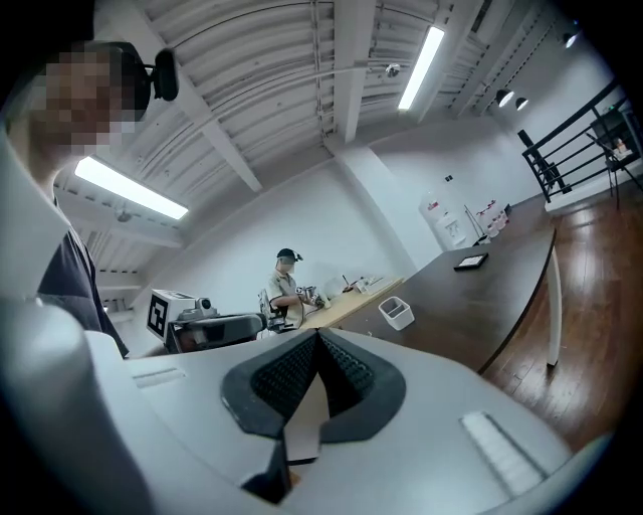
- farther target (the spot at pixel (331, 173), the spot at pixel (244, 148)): the spot at pixel (331, 173)
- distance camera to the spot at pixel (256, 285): 2.1 meters
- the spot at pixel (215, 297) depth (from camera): 2.1 meters
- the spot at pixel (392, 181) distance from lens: 2.0 meters
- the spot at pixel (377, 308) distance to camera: 0.8 meters
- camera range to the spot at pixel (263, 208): 2.2 meters
